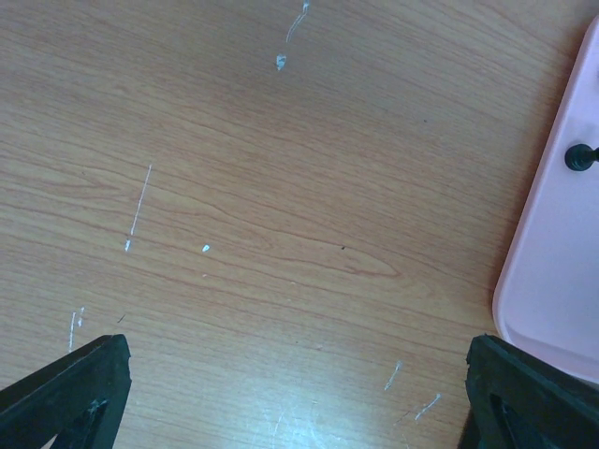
Operator: How far must the jaws travel forward to reach the level of the pink tray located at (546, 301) in mm? Roughly is fine. Number only.
Robot: 108
Operator: how far sideways is the pink tray from the tool tip
(in mm) Roughly is fine. Number only. Count right as positive.
Robot: +149
